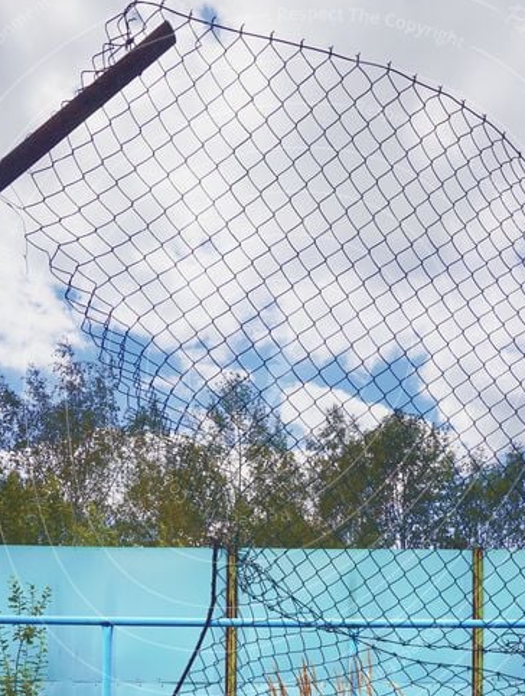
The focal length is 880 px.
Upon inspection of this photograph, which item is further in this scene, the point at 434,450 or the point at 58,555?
the point at 58,555

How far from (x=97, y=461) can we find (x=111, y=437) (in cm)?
35

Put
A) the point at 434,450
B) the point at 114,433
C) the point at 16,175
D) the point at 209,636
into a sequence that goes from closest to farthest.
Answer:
the point at 16,175 < the point at 434,450 < the point at 114,433 < the point at 209,636

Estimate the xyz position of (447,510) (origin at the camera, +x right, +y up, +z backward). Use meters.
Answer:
(0.54, -0.48, -2.53)

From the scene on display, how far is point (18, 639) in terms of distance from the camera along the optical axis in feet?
13.6

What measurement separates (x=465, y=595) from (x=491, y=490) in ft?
6.75

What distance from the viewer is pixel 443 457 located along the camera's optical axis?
7.87 feet

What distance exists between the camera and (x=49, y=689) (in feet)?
13.7

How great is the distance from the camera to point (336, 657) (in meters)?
4.03

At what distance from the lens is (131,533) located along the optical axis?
4212 mm

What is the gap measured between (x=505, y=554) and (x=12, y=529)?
250 centimetres

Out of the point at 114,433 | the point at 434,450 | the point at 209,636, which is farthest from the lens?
the point at 209,636

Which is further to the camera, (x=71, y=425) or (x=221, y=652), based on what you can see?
(x=221, y=652)

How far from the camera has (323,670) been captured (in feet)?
12.5

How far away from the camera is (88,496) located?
4.02 m

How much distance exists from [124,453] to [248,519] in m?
1.13

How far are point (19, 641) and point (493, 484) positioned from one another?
2725 mm

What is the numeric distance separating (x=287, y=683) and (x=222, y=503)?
177 centimetres

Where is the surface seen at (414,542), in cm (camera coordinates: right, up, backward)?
(44, -56, -247)

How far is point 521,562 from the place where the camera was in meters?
4.52

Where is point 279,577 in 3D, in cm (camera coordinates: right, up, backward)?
(7, -96, -361)

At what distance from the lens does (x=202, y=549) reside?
14.2ft

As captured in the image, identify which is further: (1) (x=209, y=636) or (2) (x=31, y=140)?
(1) (x=209, y=636)
